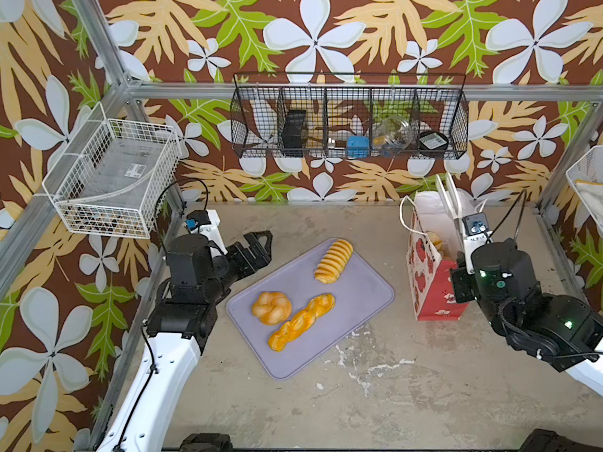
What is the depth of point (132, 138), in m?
0.876
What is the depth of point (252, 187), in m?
1.240
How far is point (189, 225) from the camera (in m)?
0.664
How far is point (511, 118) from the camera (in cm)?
103.9
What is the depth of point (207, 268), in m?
0.595
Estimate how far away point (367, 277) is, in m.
1.056
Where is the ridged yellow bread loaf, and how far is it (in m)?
(330, 265), 1.032 m
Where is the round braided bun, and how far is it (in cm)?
(270, 308), 95.9 cm
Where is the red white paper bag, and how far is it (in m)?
(432, 248), 0.795 m
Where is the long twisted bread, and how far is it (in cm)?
(319, 305), 97.6 cm
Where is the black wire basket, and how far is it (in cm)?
(295, 116), 99.4 cm
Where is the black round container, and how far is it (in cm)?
(432, 141), 97.6 cm
